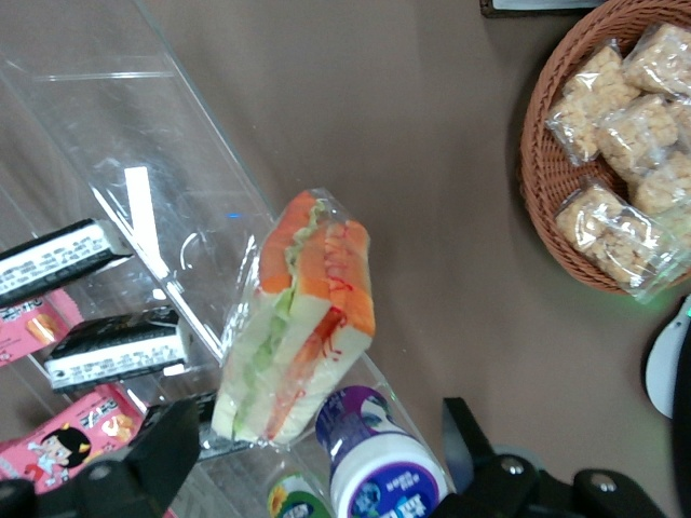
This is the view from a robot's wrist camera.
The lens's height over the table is 401 millimetres.
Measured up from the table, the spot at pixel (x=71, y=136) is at 146 millimetres.
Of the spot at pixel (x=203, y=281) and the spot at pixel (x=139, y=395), the spot at pixel (x=139, y=395) is lower.
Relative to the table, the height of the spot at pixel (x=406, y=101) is 0 millimetres.
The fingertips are 256 millimetres off the table.
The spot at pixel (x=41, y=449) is 69 millimetres above the table.
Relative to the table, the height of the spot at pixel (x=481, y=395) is 0 millimetres.
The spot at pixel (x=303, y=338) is 248 millimetres above the table.
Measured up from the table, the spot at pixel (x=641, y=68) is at 60 millimetres.
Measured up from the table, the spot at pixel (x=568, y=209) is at 34 millimetres.
